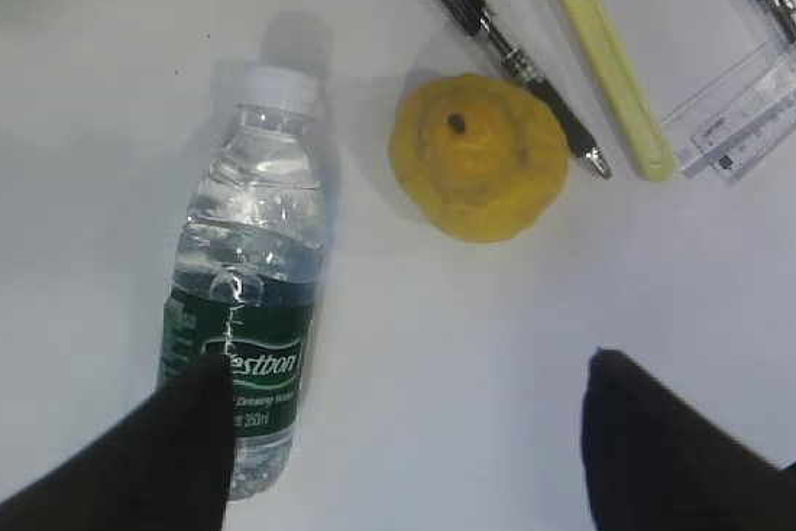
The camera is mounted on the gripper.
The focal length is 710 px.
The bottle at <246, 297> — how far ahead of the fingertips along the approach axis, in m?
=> 0.146
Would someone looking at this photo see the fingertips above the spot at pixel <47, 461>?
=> yes
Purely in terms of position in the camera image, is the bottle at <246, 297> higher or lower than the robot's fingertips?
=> higher
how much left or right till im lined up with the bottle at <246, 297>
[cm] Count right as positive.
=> -6.2
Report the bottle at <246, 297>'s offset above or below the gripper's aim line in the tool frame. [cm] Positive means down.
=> 5.7
